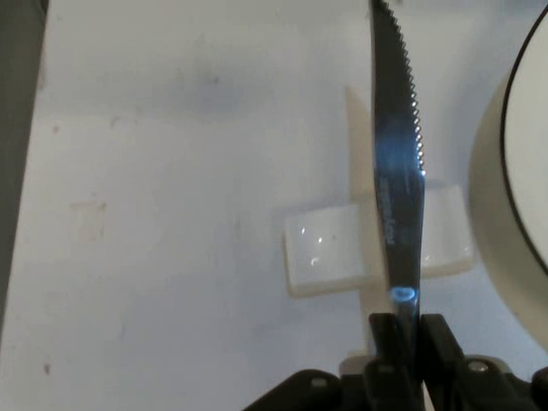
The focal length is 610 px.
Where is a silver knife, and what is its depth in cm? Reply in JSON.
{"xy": [397, 137], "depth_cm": 17.5}
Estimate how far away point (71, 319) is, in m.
0.28
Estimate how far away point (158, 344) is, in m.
0.27
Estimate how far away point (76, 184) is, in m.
0.30
